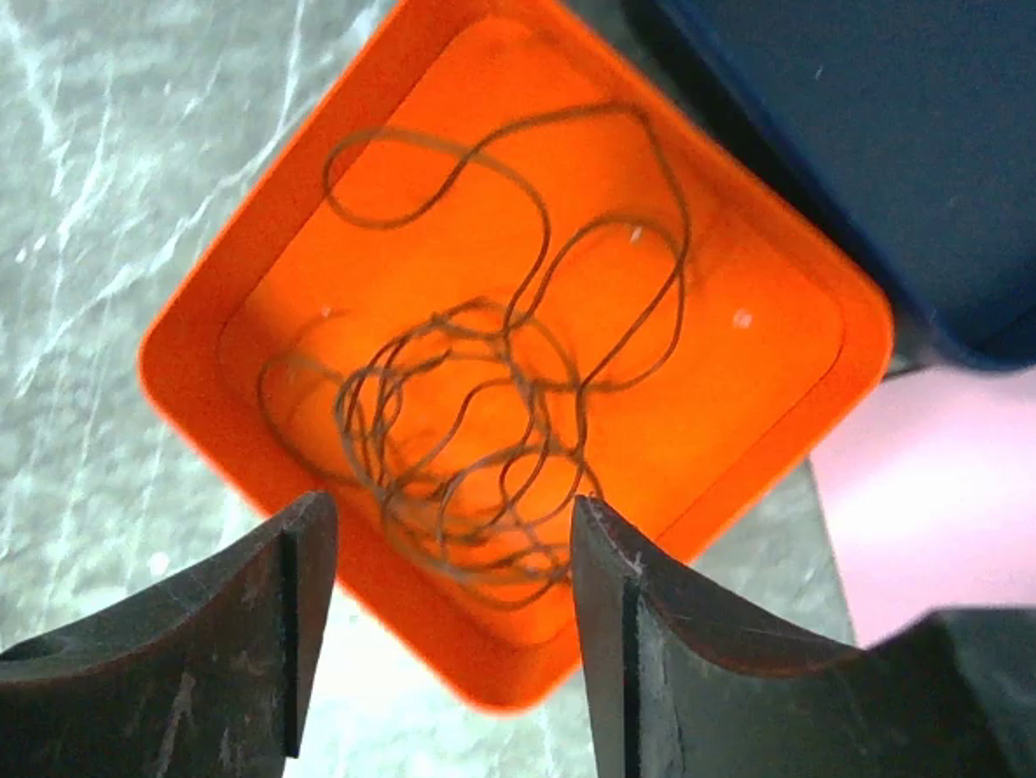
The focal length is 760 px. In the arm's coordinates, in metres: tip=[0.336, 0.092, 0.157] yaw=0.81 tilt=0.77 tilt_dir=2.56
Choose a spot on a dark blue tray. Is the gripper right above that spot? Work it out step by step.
Dark blue tray: at (975, 130)
Going straight down, the gripper lands at: (536, 421)
Offset right in the picture ≈ 0.150 m
Offset up in the picture ≈ 0.102 m
Picture right, in the arm's axes = (cos(yaw), sin(yaw)) = (cos(0.81), sin(0.81)) = (0.689, 0.724)
Picture up, in the arm's axes = (-sin(yaw), cos(yaw)) = (-0.724, 0.689)
Move = offset right × picture right + offset up × picture up = 0.150 × (0.689, 0.724) + 0.102 × (-0.724, 0.689) = (0.030, 0.179) m
Target = tip + move = (0.336, 0.092) + (0.030, 0.179) = (0.366, 0.271) m
Distance to move = √(0.030² + 0.179²) = 0.181 m
Lined up (within 0.02 m)? 0.181 ≥ 0.02, so no
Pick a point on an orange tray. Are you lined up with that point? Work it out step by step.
Orange tray: at (465, 65)
Going straight down, the gripper lands at: (536, 421)
Offset right in the picture ≈ -0.026 m
Offset up in the picture ≈ 0.132 m
Picture right, in the arm's axes = (cos(yaw), sin(yaw)) = (cos(0.81), sin(0.81)) = (0.689, 0.724)
Picture up, in the arm's axes = (-sin(yaw), cos(yaw)) = (-0.724, 0.689)
Move = offset right × picture right + offset up × picture up = -0.026 × (0.689, 0.724) + 0.132 × (-0.724, 0.689) = (-0.113, 0.072) m
Target = tip + move = (0.336, 0.092) + (-0.113, 0.072) = (0.223, 0.164) m
Distance to move = √((-0.113)² + 0.072²) = 0.134 m
Lined up (within 0.02 m)? 0.134 ≥ 0.02, so no
